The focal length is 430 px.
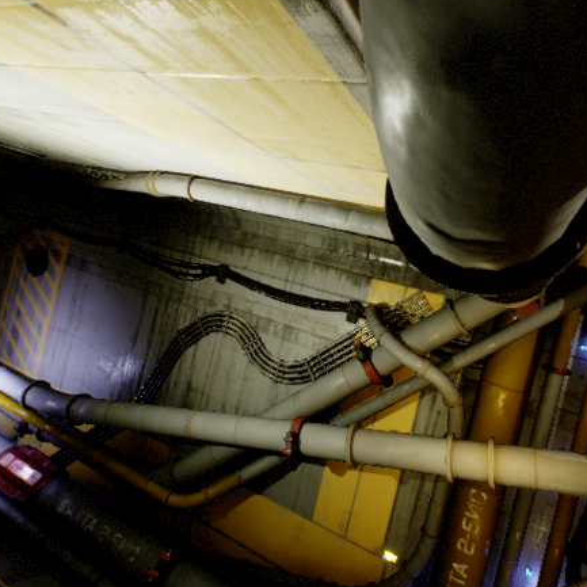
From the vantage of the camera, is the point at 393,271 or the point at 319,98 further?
the point at 393,271

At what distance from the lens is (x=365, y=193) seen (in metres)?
3.57

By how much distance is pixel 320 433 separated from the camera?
6.77 meters

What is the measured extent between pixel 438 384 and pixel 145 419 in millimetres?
5322

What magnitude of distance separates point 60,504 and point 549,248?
418 inches

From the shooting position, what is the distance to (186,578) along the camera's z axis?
312 inches

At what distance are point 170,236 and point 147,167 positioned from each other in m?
4.37

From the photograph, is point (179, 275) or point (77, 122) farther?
point (179, 275)

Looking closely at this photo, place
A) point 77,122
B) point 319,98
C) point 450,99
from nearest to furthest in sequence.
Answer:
point 450,99 → point 319,98 → point 77,122

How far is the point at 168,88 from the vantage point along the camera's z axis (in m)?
2.17

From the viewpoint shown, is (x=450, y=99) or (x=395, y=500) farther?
(x=395, y=500)

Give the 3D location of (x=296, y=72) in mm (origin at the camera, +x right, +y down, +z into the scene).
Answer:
(14, -819, 1560)

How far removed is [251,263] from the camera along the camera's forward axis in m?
8.90

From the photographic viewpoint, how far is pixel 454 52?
50 cm

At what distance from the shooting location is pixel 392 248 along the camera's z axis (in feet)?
24.2

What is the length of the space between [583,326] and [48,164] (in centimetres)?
956

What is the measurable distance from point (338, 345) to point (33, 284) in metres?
8.80

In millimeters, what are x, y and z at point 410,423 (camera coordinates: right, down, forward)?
(1981, 2161, 7260)

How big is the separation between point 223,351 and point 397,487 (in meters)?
4.19

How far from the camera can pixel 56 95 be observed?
9.74ft

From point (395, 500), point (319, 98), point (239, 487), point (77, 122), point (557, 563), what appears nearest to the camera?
point (319, 98)

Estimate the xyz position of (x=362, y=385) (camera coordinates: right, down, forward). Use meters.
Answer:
(1.14, 1.47, 7.02)

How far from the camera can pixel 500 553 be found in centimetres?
694
